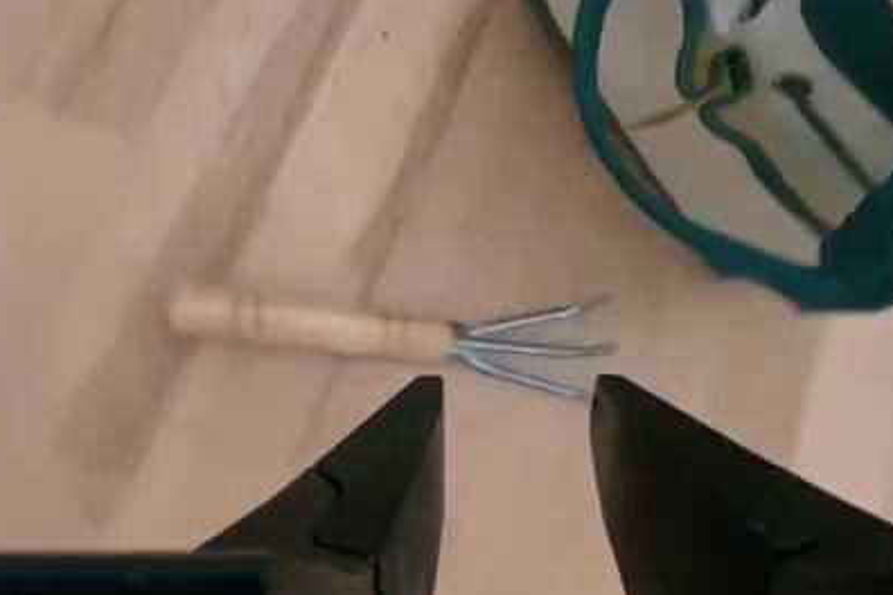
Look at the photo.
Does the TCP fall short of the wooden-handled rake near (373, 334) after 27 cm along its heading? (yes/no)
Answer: no
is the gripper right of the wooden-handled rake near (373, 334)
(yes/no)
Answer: yes
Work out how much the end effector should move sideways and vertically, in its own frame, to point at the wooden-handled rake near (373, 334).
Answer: left: 3.4 cm, down: 4.8 cm
